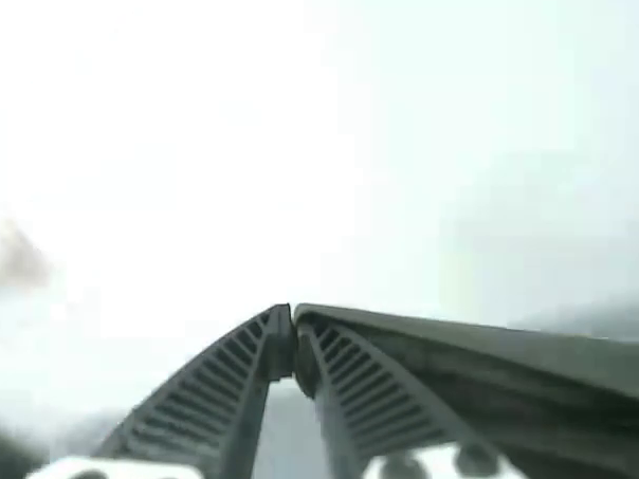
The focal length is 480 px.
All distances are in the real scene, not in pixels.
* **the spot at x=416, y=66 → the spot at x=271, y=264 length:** 23.7 centimetres
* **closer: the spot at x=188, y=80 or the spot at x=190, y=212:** the spot at x=188, y=80
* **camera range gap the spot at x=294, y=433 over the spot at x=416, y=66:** 11.8 centimetres
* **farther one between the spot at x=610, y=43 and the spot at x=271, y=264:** the spot at x=271, y=264
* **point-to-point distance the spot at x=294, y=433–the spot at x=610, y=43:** 47.6 centimetres
